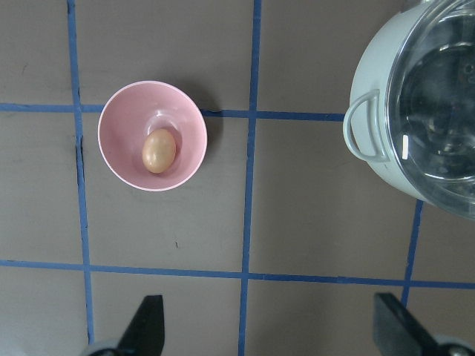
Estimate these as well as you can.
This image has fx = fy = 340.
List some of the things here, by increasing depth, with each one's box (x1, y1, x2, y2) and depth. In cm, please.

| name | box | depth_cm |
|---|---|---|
| white pot | [343, 0, 474, 218] | 37.5 |
| clear glass lid | [385, 0, 475, 219] | 41.6 |
| brown egg | [142, 129, 176, 174] | 44.4 |
| pink bowl | [98, 81, 207, 191] | 44.6 |

